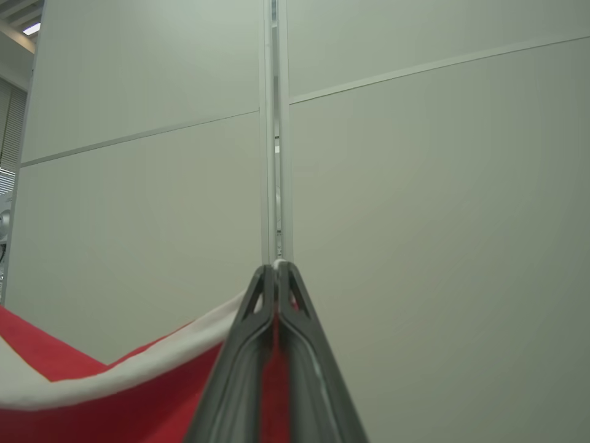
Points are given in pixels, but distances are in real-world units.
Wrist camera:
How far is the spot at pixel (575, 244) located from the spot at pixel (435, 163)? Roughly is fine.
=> Straight line: 0.29 m.
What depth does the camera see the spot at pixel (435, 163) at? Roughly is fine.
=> Approximately 0.67 m.
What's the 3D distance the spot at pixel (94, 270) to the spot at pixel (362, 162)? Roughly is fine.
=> Approximately 0.81 m.
